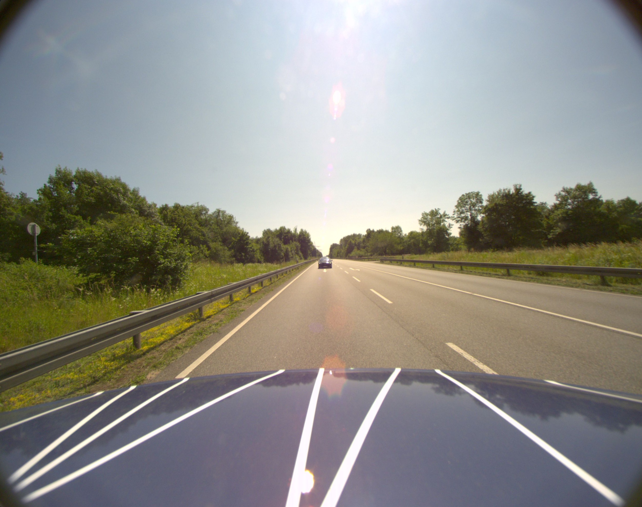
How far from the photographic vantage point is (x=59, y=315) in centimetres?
561

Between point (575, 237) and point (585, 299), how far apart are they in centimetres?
5378

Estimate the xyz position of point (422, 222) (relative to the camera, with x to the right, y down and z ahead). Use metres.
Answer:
(28.52, -9.45, 64.08)

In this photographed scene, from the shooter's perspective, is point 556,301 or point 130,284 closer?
point 556,301

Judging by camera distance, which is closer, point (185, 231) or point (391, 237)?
point (185, 231)

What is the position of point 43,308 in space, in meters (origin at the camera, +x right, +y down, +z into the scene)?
(-6.92, 1.30, 5.60)

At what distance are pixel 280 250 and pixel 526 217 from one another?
37.2 m

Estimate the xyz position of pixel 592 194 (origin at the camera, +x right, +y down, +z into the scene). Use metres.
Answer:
(49.11, -11.18, 41.04)

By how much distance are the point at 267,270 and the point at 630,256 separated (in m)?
20.9

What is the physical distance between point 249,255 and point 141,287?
32100mm

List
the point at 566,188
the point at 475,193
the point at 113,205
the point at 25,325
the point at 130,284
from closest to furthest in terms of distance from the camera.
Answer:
the point at 25,325, the point at 130,284, the point at 113,205, the point at 475,193, the point at 566,188

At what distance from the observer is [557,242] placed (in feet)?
155

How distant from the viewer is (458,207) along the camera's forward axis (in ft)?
137

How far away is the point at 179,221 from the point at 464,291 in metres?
37.2

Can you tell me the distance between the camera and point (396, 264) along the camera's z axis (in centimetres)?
2899

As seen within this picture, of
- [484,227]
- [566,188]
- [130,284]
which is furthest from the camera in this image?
[566,188]

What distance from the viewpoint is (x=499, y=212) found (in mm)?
30064

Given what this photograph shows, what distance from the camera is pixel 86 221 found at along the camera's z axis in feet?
75.0

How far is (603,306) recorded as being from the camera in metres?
6.04

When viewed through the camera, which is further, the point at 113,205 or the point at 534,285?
the point at 113,205

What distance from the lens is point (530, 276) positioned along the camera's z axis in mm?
12393

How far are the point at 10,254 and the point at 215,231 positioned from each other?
92.4ft

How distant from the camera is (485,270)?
52.7 ft
